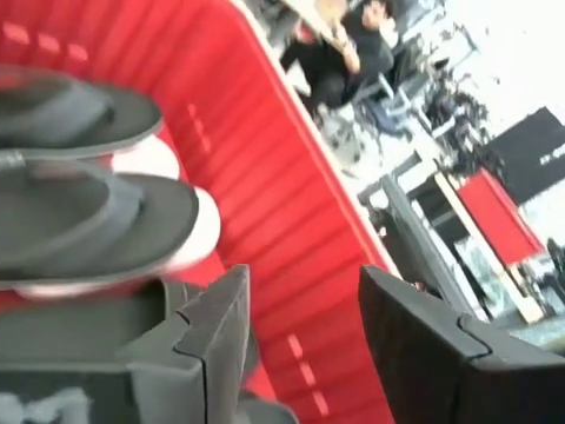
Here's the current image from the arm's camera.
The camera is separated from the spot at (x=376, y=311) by 9 centimetres.
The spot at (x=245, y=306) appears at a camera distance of 9 centimetres.
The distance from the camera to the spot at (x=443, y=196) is 258 centimetres.
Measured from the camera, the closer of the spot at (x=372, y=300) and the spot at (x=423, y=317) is the spot at (x=423, y=317).
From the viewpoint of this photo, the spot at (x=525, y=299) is 217 centimetres away.
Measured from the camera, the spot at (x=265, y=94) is 47 centimetres away.
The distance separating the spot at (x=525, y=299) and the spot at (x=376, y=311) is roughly 252 centimetres.
